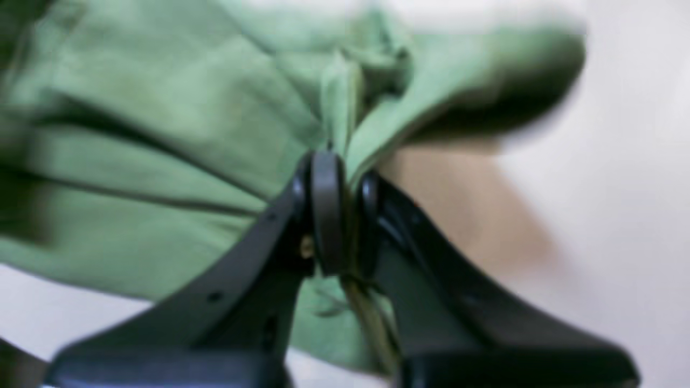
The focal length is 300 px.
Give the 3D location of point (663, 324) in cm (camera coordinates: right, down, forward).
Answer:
(22.1, 9.0, 20.1)

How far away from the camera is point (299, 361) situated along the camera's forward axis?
0.174 metres

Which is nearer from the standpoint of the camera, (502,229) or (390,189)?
(390,189)

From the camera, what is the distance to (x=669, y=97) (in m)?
0.179

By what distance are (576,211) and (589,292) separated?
0.057 metres

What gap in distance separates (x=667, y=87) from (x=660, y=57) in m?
0.019

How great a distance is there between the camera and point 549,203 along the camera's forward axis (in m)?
0.184

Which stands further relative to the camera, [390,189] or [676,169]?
[676,169]

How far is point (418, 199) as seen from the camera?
17.9 centimetres

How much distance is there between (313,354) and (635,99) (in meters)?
0.248

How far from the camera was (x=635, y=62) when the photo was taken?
17.4 cm

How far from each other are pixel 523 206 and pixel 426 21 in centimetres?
12.5

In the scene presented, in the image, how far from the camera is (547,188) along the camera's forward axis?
183 mm

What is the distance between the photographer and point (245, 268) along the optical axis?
0.065 m

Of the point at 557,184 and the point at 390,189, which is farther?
the point at 557,184

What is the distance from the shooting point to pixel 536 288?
19.1cm

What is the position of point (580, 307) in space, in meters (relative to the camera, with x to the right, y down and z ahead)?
(0.157, 0.076, 0.195)

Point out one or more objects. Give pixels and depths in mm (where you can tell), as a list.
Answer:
- table (620, 189): 186 mm
- t-shirt (162, 135)
